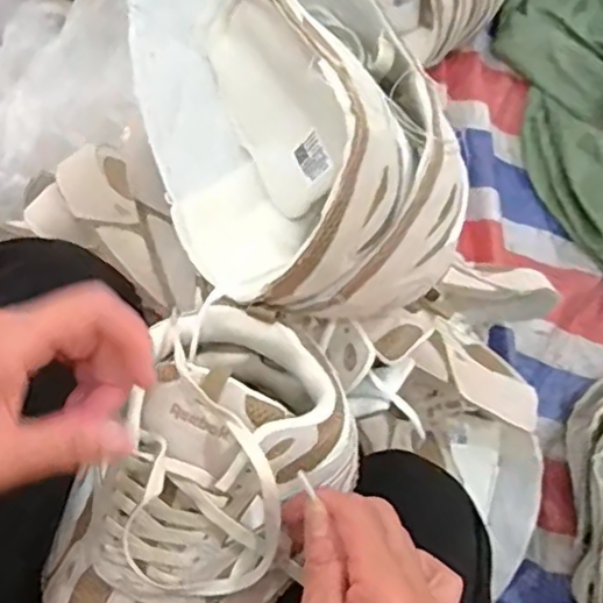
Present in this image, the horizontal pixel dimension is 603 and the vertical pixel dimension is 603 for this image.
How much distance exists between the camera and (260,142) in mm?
430

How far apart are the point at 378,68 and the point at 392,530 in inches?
9.01

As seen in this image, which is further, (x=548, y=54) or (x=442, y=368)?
(x=548, y=54)

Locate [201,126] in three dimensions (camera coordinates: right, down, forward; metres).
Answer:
(-0.063, -0.107, 0.442)

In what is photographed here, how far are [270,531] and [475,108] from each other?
76.6cm

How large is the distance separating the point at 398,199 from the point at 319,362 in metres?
0.098

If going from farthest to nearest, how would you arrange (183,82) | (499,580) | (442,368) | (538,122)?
(538,122), (499,580), (442,368), (183,82)

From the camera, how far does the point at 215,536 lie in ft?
1.191

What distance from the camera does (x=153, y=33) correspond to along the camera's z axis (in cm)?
43.7

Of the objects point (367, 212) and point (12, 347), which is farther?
point (367, 212)

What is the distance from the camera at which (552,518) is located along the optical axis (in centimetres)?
85.3

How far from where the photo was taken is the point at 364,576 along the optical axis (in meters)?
0.313

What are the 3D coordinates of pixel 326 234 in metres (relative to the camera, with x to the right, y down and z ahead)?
(0.010, -0.030, 0.338)

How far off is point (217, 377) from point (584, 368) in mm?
667

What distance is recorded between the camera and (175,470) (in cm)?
35.2

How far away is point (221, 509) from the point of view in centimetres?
35.6

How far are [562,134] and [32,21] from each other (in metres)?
0.685

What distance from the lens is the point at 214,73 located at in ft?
1.430

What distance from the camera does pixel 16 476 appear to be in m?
0.260

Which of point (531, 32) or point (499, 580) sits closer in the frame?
point (499, 580)

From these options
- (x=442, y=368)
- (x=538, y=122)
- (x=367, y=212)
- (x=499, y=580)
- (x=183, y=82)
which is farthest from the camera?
(x=538, y=122)

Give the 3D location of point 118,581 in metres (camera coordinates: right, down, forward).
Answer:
(-0.099, 0.151, 0.362)

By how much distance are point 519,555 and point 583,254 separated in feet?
1.311
